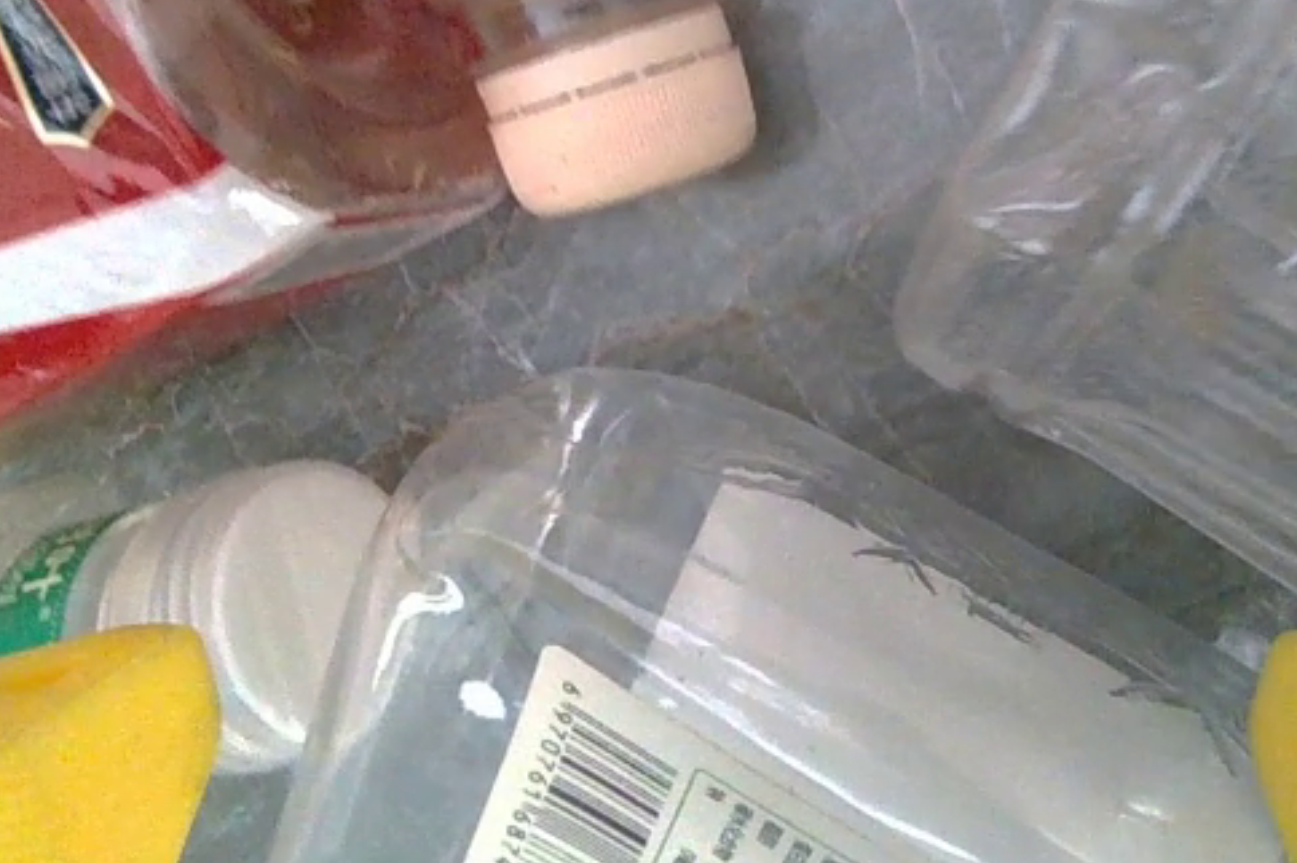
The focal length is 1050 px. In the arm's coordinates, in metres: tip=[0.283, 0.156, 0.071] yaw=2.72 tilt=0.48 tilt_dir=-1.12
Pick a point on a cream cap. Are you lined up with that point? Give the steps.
Cream cap: at (609, 119)
Where the gripper would land: (881, 483)
Offset right in the image ≈ -0.026 m
Offset up in the image ≈ 0.050 m
Image right, in the arm's axes = (cos(yaw), sin(yaw)) = (cos(2.72), sin(2.72)) = (-0.912, 0.409)
Image up, in the arm's axes = (-sin(yaw), cos(yaw)) = (-0.409, -0.912)
Move = offset right × image right + offset up × image up = -0.026 × (-0.912, 0.409) + 0.050 × (-0.409, -0.912) = (0.003, -0.056) m
Goal = tip + move = (0.283, 0.156) + (0.003, -0.056) = (0.286, 0.100) m
Distance to move = √(0.003² + (-0.056)²) = 0.056 m
Lined up (within 0.02 m)? 0.056 ≥ 0.02, so no
